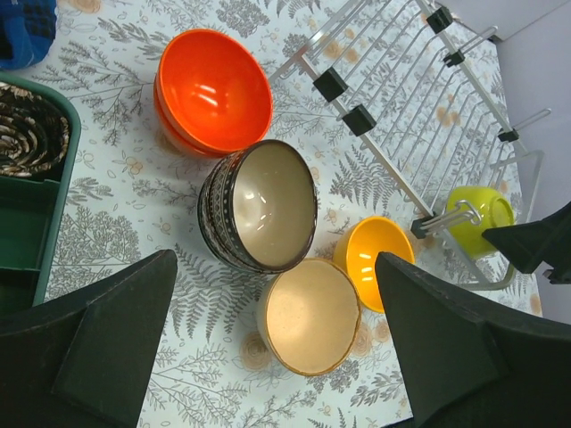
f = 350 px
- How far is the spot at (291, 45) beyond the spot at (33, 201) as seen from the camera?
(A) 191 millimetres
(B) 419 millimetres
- A
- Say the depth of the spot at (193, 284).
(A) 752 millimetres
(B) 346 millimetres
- B
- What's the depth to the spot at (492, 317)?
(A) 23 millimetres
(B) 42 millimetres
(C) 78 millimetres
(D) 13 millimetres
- C
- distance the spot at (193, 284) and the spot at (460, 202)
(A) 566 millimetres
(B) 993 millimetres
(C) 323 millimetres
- C
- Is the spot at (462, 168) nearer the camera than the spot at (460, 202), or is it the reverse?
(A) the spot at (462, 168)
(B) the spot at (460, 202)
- B
